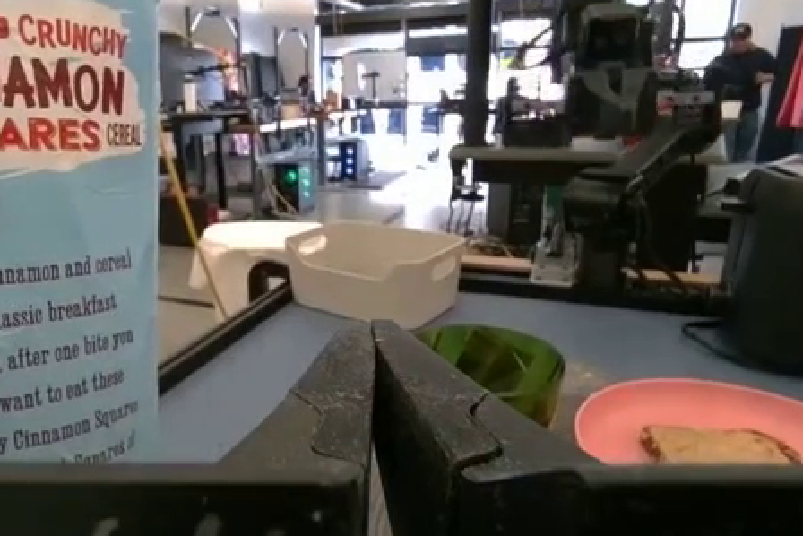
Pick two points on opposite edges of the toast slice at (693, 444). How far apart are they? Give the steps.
Actual size: about 8.9 cm
Edges: (642, 444), (784, 444)
Size in pixels = 784 - 642 = 142 px
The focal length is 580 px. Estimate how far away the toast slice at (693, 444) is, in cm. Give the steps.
Depth = focal length * actual size / size in pixels = 580 * 8.9 / 142 = 36.4 cm
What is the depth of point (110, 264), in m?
0.12
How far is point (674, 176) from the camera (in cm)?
96.5
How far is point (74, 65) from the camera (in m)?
0.11
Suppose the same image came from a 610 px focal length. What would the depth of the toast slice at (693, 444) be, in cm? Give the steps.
Depth = focal length * actual size / size in pixels = 610 * 8.9 / 142 = 38.2 cm
